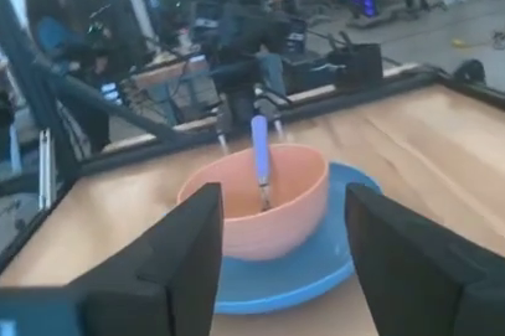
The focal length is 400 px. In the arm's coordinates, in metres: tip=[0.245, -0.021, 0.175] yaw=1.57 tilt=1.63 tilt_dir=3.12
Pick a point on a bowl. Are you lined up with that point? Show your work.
Bowl: pixel (256, 200)
Spot straight below the gripper: below the image
Gap right in the image ≈ -0.036 m
Gap up in the image ≈ 0.321 m
Image right, in the arm's axes = (cos(yaw), sin(yaw)) = (cos(1.57), sin(1.57)) = (0.001, 1.000)
Image up, in the arm's axes = (-sin(yaw), cos(yaw)) = (-1.000, 0.001)
Move = gap right · image right + gap up · image up = -0.036 · (0.001, 1.000) + 0.321 · (-1.000, 0.001) = (-0.321, -0.036) m
New position = tip + move = (0.245, -0.021) + (-0.321, -0.036) = (-0.076, -0.057) m
Distance to move = √((-0.321)² + (-0.036)²) = 0.323 m
Lined up (within 0.02 m)? 0.323 ≥ 0.02, so no
